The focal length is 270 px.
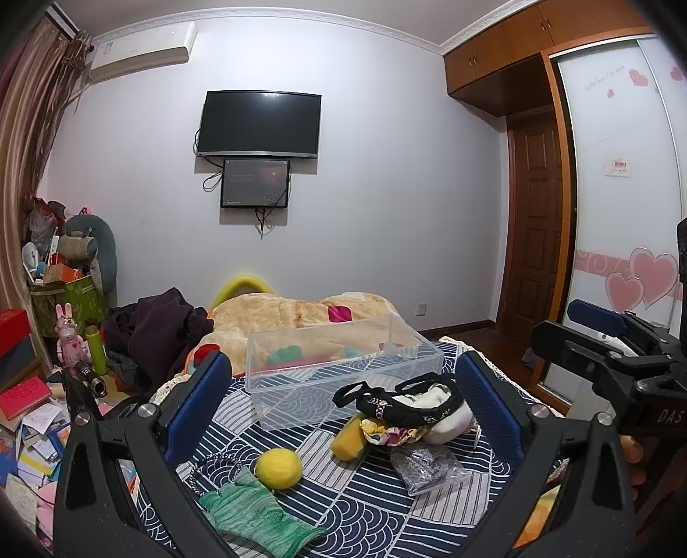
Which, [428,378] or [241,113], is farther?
[241,113]

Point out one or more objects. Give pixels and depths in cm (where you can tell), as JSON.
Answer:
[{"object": "clear bin", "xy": [343, 374]}, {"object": "yellow ball", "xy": [278, 467], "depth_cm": 20.8}]

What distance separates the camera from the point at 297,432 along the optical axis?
0.294 metres

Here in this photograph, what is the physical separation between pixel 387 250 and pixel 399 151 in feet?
2.338

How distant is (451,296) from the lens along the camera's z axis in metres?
2.105

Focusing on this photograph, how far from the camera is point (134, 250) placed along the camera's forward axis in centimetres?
129.7

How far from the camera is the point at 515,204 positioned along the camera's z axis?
196.1cm

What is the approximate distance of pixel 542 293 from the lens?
1.733 meters

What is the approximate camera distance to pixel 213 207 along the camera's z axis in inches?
56.19

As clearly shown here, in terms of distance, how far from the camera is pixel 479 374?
0.086 metres

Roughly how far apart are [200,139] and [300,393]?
1.558 metres

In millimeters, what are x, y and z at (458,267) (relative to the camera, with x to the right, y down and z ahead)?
(940, -93, 2067)

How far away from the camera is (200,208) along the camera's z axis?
1.400 metres

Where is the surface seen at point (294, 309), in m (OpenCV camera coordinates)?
(-0.164, 0.103, 0.894)

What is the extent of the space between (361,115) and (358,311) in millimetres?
1375

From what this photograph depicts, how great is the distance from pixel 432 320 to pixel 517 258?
0.948m

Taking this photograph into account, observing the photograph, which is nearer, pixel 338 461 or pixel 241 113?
pixel 338 461

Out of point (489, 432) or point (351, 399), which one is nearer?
point (489, 432)
